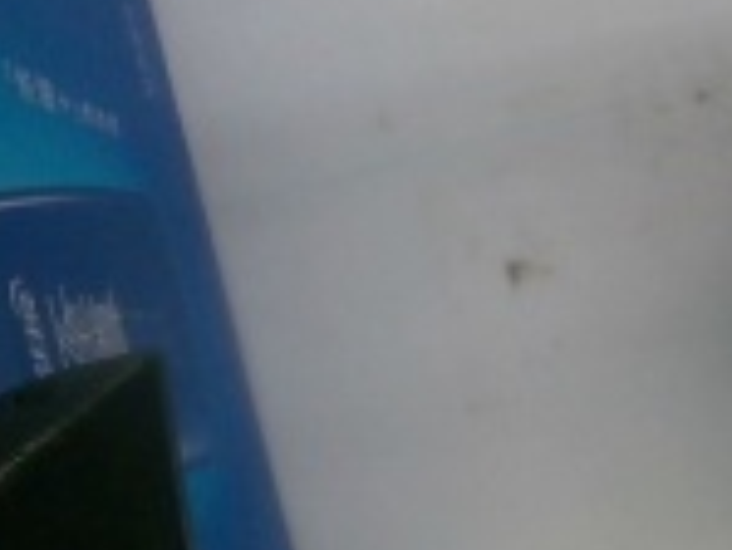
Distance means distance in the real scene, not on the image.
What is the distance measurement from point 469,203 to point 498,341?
42 mm

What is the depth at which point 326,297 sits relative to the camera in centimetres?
32.6

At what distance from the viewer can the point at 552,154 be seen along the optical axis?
316 mm

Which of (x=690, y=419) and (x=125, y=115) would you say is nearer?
(x=125, y=115)

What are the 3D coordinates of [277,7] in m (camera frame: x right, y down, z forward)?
(-0.023, -0.078, 0.330)

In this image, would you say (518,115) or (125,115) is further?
(518,115)

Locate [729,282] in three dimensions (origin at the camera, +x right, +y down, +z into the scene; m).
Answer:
(0.108, 0.002, 0.307)

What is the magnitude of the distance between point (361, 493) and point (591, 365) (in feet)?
0.260

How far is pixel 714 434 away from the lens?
1.007 feet

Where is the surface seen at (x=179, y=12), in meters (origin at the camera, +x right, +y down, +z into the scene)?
(-0.051, -0.076, 0.334)

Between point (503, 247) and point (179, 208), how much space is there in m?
0.091

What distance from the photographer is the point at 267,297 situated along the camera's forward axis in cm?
32.9

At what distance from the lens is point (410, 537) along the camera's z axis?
12.67 inches

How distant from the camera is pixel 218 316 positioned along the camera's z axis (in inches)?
12.56

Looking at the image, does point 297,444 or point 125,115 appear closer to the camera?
point 125,115

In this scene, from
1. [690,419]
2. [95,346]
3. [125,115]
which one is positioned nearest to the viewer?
[95,346]

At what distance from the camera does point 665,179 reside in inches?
12.21

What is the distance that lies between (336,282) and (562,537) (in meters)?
0.102

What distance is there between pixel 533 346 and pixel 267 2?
127 mm

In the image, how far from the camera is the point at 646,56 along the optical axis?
0.312 m

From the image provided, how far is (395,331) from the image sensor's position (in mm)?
323

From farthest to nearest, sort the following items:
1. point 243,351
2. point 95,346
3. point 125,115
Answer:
point 243,351
point 125,115
point 95,346
